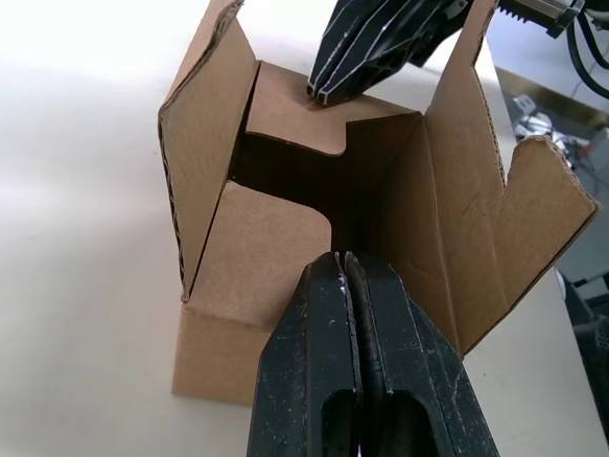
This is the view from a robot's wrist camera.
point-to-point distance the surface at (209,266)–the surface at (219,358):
24 millimetres
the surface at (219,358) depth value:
99 millimetres
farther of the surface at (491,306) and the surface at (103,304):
the surface at (103,304)
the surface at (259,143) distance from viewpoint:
127 millimetres
